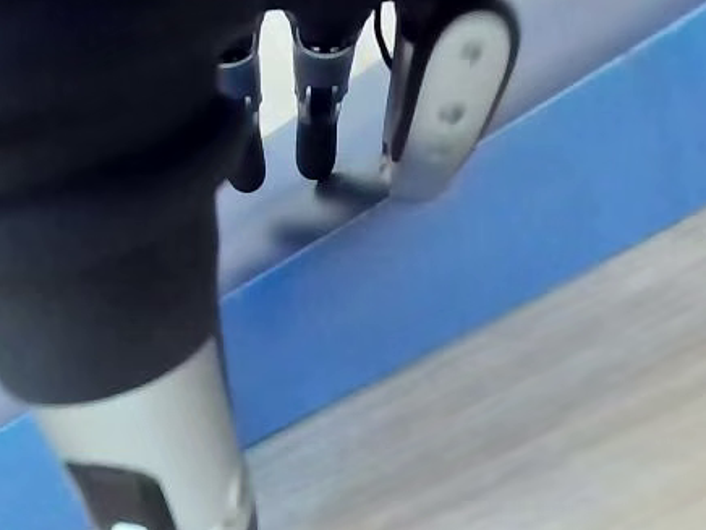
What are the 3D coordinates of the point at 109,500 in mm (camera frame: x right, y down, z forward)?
(-32, 32, 60)

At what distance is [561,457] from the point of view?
0.091 metres

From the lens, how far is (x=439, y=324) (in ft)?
0.478

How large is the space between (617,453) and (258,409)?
9.2 centimetres

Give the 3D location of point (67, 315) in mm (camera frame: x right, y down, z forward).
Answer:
(-30, 5, 47)

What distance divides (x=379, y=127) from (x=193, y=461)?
0.163m

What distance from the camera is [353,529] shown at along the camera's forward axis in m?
0.096

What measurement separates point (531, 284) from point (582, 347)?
0.038 m

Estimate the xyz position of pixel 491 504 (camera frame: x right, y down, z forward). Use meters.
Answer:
(0.024, 0.042, 0.088)

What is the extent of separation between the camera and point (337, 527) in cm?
9.7

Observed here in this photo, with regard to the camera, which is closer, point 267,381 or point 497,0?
point 497,0

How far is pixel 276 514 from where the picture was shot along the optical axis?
10.6cm

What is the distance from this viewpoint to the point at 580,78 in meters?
0.117

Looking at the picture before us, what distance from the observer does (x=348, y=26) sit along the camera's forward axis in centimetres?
11.7

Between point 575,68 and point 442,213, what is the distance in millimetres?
43

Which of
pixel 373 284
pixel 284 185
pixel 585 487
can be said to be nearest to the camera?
pixel 585 487

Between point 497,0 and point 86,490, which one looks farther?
point 497,0

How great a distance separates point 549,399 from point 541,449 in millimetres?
12

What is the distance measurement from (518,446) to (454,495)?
0.050ft

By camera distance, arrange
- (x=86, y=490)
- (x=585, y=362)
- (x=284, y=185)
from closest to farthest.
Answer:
(x=86, y=490)
(x=585, y=362)
(x=284, y=185)

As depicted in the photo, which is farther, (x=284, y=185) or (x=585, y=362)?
(x=284, y=185)

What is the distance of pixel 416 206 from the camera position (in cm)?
13.4

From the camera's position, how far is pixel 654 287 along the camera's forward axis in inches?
4.56
